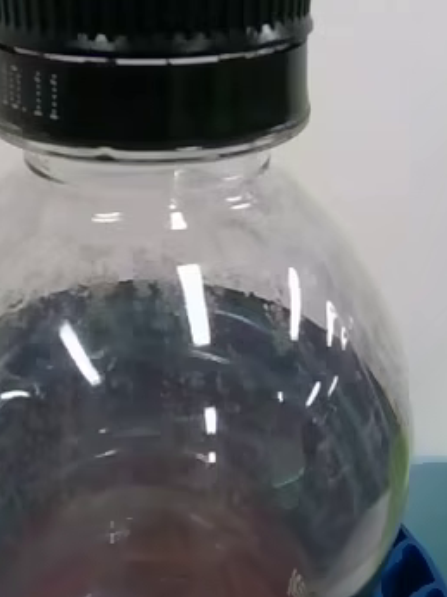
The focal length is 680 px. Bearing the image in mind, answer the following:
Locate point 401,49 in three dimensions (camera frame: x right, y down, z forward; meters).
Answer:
(0.074, -0.105, 0.291)

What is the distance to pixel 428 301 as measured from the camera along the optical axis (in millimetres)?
352

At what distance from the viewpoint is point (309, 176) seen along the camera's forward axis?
29.4 centimetres

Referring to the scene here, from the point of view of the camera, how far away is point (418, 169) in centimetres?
31.8

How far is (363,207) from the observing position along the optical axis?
311 millimetres

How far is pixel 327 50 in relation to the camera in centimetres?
27.5

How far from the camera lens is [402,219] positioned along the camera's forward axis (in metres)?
0.325

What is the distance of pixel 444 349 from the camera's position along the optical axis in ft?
1.219

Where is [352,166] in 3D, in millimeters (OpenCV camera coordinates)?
(56, -57, 300)

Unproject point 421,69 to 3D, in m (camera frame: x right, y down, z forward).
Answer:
(0.085, -0.099, 0.300)

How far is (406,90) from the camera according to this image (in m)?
0.300

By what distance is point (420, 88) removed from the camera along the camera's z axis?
0.994ft
